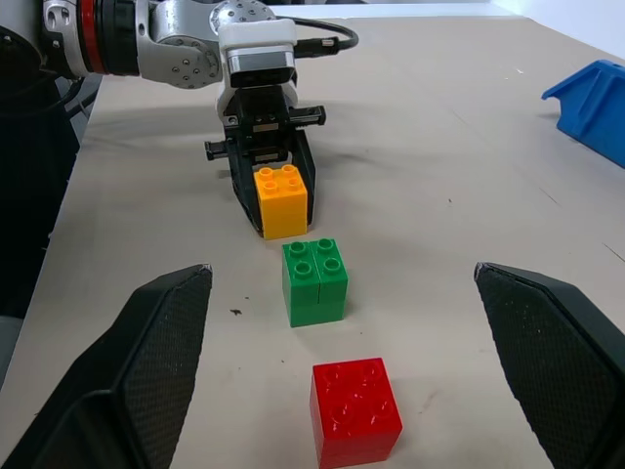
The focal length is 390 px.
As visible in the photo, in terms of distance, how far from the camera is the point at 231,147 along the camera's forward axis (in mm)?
286

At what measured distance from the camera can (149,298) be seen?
0.246 ft

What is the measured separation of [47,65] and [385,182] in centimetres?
26.8

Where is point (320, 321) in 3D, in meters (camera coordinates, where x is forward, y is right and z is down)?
(0.216, 0.007, 0.049)

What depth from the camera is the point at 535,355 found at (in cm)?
7.7

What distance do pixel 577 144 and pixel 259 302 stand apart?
37.2cm

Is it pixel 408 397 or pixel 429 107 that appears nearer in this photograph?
pixel 408 397

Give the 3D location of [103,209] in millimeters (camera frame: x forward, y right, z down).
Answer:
(280, -151, -18)

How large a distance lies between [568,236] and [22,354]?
1.172ft

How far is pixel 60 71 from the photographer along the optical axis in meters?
0.281

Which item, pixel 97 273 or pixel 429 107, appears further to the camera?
pixel 429 107

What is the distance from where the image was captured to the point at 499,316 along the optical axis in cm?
9.1

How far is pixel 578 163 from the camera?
1.191 ft

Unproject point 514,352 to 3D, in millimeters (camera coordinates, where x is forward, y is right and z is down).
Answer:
(85, 45, 26)

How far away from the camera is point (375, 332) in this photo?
21.5cm

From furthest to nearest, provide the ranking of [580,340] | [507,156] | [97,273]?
[507,156]
[97,273]
[580,340]

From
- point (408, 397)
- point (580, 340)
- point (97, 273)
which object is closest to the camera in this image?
point (580, 340)

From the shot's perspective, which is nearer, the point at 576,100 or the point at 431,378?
the point at 431,378

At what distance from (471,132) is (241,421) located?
0.352 meters

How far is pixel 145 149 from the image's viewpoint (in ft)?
1.123

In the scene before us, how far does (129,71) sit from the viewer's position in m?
0.286

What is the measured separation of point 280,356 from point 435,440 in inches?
3.24

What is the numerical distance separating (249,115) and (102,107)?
22.4cm
